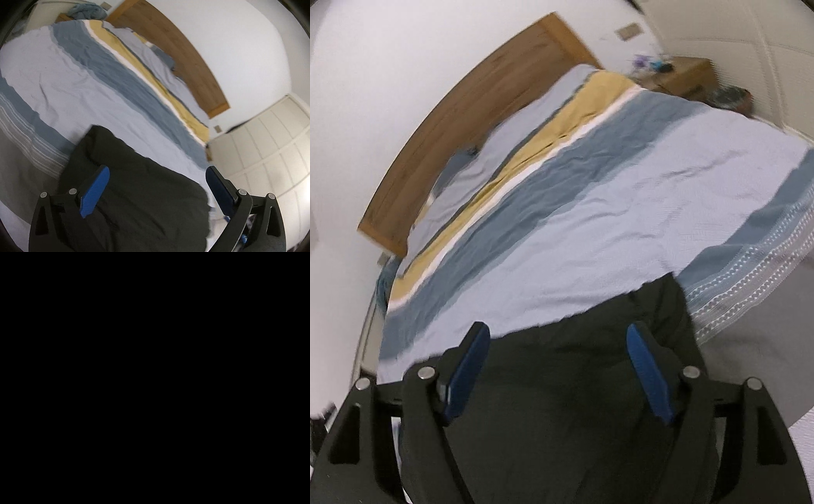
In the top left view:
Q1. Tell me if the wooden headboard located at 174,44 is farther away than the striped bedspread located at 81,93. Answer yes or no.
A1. Yes

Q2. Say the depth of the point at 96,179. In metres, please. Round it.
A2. Its depth is about 0.08m.

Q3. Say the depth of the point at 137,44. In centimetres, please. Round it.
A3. Around 81cm.

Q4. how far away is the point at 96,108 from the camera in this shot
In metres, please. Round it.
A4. I'd say 0.37m.

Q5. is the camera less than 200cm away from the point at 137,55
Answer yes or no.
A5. Yes

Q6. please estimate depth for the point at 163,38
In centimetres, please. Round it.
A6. Looks like 93cm.

